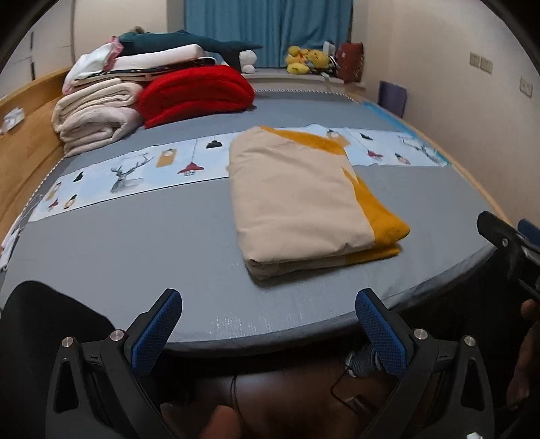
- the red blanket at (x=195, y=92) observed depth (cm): 76
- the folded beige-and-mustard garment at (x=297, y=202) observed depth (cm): 33
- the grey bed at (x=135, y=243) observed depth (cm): 36
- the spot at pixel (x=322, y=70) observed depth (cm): 124
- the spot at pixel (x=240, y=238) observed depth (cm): 30
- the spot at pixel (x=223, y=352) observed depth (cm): 25
